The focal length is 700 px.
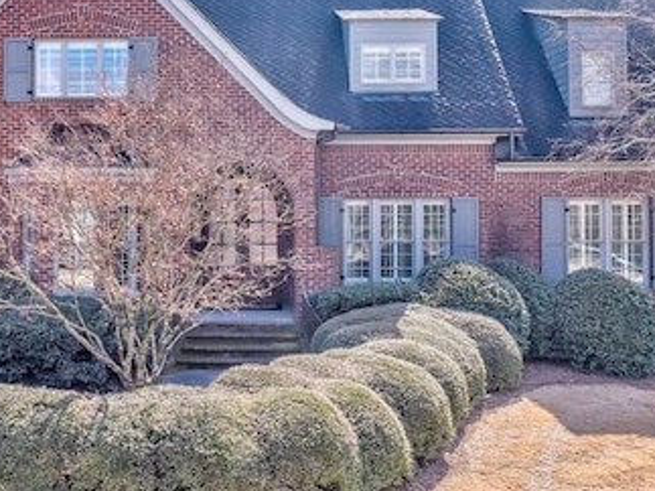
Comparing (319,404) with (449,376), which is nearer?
(319,404)

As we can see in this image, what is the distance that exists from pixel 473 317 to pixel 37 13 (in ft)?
33.6

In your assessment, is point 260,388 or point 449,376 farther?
point 449,376

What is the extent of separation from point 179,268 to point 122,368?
1571 millimetres

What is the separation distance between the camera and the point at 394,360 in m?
8.58

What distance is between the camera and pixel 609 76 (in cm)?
1701

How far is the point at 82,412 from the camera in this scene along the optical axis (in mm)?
6452

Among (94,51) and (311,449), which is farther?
(94,51)

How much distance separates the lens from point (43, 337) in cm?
1056

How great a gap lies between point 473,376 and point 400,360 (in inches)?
66.1

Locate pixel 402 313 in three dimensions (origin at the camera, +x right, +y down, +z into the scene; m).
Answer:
(1.08, 1.01, 11.15)

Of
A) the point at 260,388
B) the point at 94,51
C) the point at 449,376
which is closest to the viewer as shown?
the point at 260,388

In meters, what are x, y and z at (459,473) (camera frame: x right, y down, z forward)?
(1.35, 2.41, 8.02)

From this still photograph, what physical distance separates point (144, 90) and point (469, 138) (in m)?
7.00

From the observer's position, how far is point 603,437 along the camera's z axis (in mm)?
9471

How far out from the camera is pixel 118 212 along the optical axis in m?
9.08

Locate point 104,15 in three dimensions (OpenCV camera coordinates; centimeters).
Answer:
(-459, -475, 1374)

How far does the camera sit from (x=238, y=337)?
42.4 ft

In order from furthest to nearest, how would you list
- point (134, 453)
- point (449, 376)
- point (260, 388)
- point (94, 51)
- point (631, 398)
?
point (94, 51)
point (631, 398)
point (449, 376)
point (260, 388)
point (134, 453)

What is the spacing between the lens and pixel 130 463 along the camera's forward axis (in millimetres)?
6126

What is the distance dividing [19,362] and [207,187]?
4.20m

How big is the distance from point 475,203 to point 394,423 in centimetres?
886

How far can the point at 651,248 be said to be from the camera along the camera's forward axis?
16.5 m
